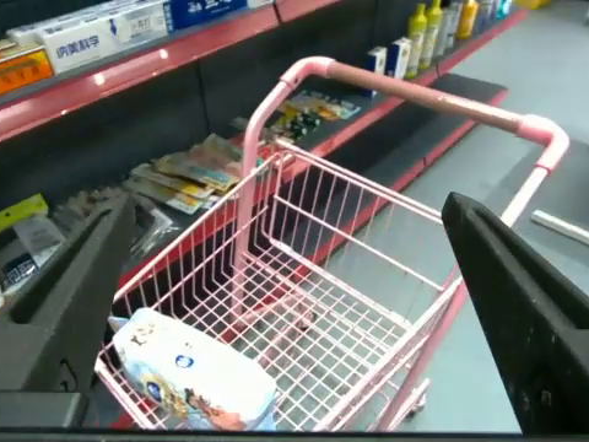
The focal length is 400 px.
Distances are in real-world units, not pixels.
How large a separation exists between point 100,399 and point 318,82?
3.867ft

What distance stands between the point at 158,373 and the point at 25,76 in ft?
1.536

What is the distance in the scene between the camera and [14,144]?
2.692 ft

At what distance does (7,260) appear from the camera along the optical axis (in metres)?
0.752

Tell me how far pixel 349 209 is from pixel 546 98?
4.867 feet

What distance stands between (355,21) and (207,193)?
909 mm

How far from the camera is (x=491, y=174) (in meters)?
1.855

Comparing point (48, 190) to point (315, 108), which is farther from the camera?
point (315, 108)

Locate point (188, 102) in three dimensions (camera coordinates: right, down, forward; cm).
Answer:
(-30.1, -33.3, 111.0)

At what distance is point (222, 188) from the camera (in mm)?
998

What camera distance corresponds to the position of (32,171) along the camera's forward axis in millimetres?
874

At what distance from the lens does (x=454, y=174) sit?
184.3 centimetres

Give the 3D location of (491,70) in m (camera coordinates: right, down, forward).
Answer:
(1.127, -0.869, 2.438)

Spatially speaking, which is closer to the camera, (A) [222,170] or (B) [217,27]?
(B) [217,27]

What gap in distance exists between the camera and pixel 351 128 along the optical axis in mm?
1248

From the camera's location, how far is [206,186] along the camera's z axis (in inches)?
39.71

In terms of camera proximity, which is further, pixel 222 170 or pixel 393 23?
pixel 393 23

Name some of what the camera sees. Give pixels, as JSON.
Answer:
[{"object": "cart", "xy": [379, 246]}]
